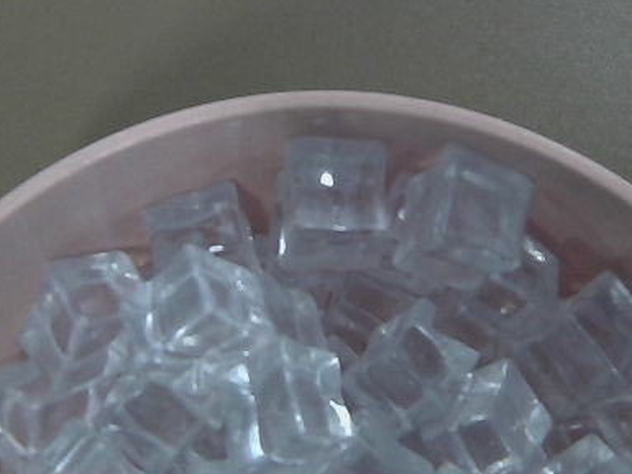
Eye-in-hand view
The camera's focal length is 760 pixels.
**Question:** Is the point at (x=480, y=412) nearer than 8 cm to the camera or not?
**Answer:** no

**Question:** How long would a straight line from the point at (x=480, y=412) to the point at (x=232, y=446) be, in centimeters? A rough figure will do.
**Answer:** 6 cm

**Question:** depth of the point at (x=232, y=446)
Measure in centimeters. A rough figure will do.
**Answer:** 18 cm

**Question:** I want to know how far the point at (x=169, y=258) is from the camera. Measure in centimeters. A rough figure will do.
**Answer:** 18 cm

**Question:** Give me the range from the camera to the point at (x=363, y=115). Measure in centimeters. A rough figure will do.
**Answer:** 15 cm

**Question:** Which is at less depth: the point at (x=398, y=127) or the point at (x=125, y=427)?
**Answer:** the point at (x=398, y=127)

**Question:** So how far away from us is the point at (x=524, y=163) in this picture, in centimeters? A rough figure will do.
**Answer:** 15 cm

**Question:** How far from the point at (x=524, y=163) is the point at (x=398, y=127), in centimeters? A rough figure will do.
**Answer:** 3 cm

